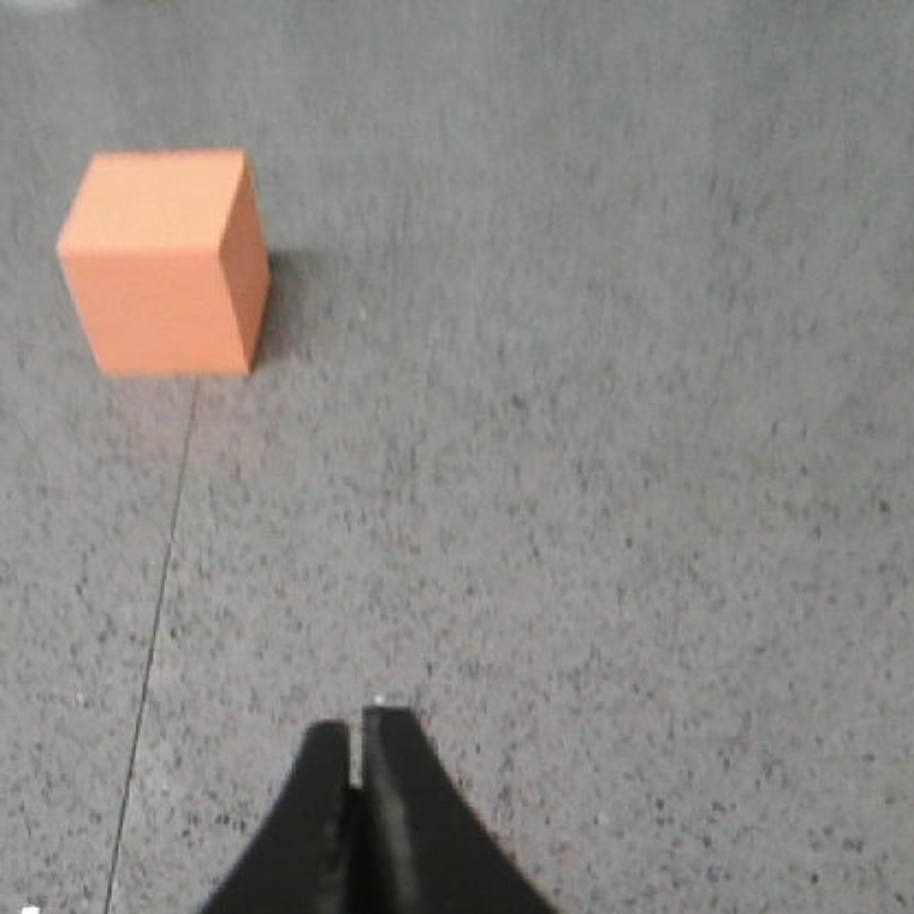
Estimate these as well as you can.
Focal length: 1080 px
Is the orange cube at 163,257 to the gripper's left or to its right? left
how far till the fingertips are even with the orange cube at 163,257 29.0cm ahead.
